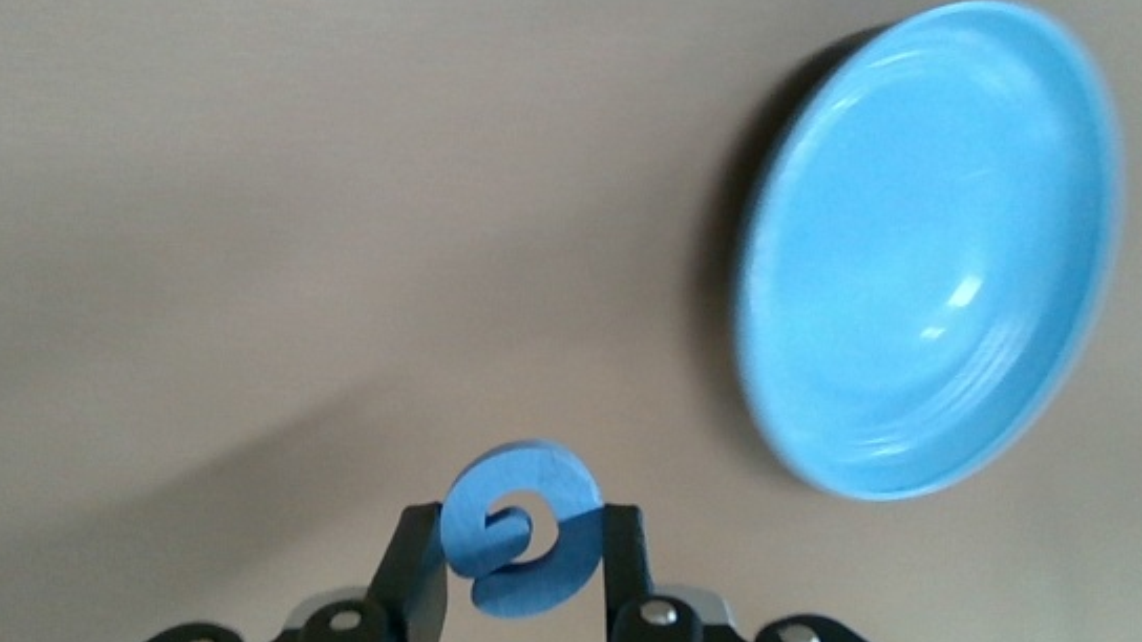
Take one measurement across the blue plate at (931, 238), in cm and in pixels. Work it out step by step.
Real span ≈ 19.5 cm
Edges: (844, 493), (1007, 5)
Apparent span = √((1007 - 844)² + (493 - 5)²) = 515 px
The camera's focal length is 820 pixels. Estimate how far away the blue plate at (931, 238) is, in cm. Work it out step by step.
Depth = focal length × real span / apparent span = 820 × 19.5 / 515 = 31.0 cm
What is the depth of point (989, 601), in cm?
42.6
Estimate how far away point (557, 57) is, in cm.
25.2
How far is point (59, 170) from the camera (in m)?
0.201
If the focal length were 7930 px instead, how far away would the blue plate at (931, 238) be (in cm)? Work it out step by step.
Depth = focal length × real span / apparent span = 7930 × 19.5 / 515 = 300.3 cm
